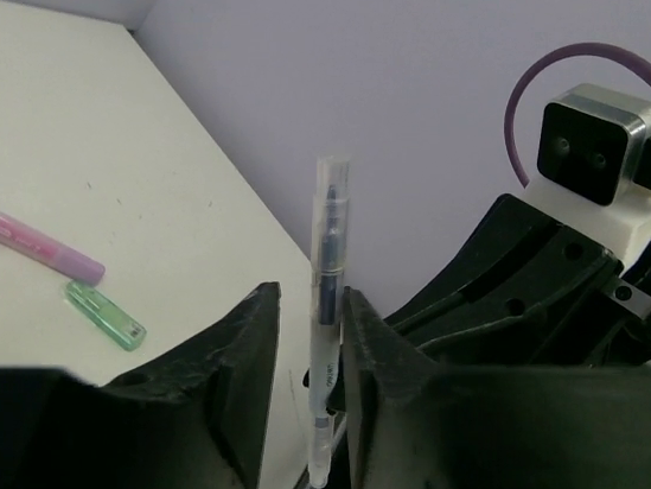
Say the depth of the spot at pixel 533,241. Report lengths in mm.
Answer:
approximately 202 millimetres
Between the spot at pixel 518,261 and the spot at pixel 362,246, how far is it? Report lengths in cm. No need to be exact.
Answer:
approximately 58 centimetres
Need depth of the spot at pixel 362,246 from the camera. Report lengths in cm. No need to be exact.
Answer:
approximately 78 centimetres
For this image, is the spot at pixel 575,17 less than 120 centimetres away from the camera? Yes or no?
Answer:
yes
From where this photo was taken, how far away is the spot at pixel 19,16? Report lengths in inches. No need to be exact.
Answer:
approximately 24 inches
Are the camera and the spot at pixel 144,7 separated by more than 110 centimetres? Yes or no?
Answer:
no
